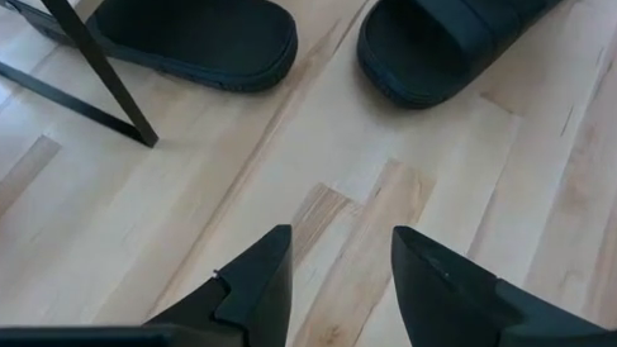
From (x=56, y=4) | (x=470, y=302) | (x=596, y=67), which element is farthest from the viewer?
(x=596, y=67)

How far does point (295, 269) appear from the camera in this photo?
1.032ft

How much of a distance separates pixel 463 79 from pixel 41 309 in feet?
1.231

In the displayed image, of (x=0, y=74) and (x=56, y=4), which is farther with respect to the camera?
(x=0, y=74)

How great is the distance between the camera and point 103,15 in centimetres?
34.4

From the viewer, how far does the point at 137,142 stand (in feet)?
1.125

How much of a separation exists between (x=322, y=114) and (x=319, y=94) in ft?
0.067

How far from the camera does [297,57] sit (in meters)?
0.378

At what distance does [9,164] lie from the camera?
33.1 centimetres

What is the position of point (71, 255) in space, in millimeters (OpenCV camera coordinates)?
(-180, 62, 309)

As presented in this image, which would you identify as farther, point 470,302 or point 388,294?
point 388,294

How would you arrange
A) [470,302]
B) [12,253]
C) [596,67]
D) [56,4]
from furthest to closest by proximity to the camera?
[596,67] → [12,253] → [56,4] → [470,302]

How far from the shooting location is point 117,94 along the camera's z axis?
267 millimetres

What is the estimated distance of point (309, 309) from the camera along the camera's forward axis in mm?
305

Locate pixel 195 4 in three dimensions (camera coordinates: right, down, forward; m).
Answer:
(-0.100, -0.150, 0.360)

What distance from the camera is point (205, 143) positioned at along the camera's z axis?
34.5 cm

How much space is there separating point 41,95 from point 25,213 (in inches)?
4.17

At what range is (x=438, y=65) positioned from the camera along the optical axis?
0.348m

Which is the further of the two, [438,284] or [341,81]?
[341,81]

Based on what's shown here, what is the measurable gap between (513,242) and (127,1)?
384 mm

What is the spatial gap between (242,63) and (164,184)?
0.388 ft

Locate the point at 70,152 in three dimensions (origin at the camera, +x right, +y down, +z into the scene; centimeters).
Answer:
(-19.8, -1.7, 33.7)

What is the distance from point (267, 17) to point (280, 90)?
0.065m
